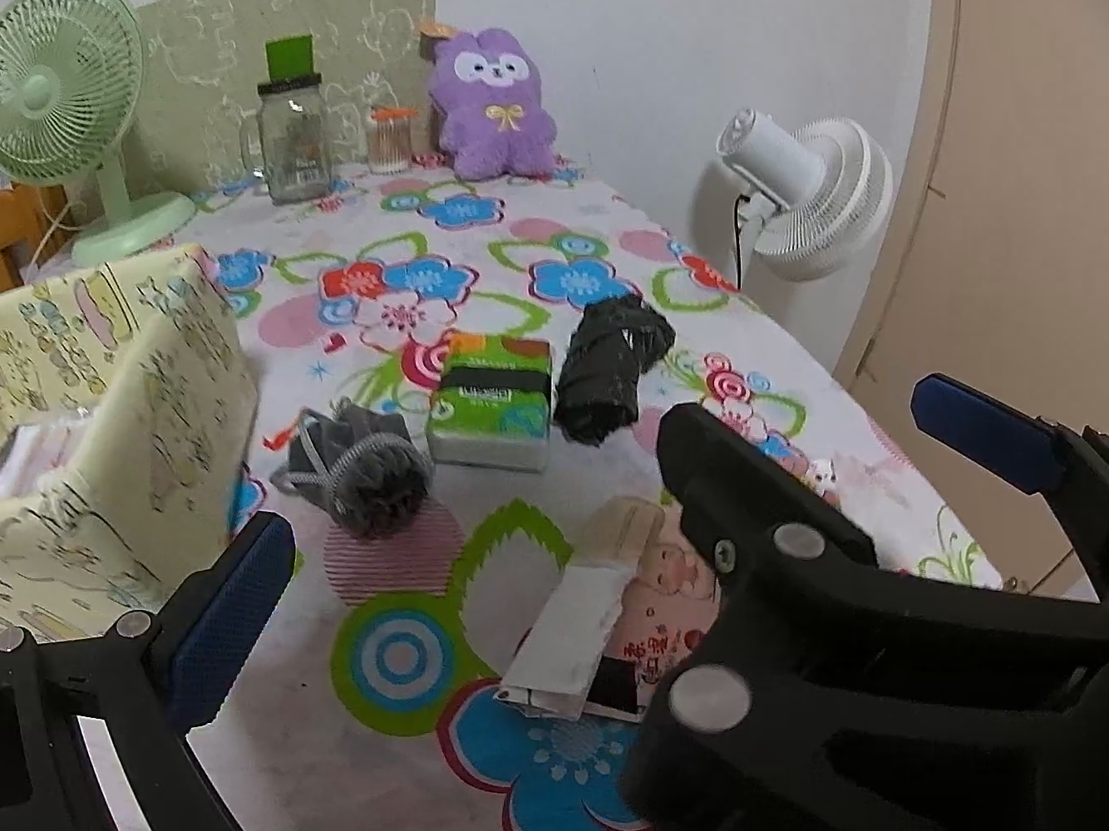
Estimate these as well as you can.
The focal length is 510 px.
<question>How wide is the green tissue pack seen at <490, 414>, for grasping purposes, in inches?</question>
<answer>I'd put it at 2.1 in.</answer>
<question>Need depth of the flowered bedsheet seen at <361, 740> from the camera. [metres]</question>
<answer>Approximately 0.135 m.</answer>
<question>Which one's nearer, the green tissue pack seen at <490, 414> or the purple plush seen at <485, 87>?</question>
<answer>The closer one is the green tissue pack.</answer>
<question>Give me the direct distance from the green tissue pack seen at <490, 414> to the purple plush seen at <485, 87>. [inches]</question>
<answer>18.1 in</answer>
